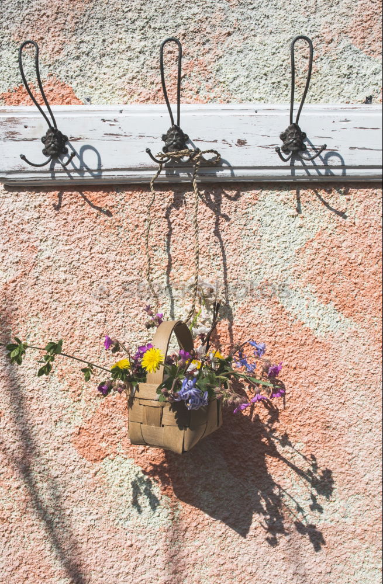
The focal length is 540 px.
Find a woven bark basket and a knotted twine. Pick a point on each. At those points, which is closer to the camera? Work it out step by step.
Woven bark basket: at (166, 414), depth ~ 72.6 cm
Knotted twine: at (196, 162), depth ~ 83.6 cm
Comparison: 72.6 < 83.6
Answer: woven bark basket
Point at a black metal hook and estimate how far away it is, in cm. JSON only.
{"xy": [174, 130], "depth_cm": 85.8}
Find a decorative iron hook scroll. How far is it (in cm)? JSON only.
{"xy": [52, 131], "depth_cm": 85.8}
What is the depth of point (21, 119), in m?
0.87
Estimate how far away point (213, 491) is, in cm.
86.4
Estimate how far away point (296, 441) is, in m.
0.88
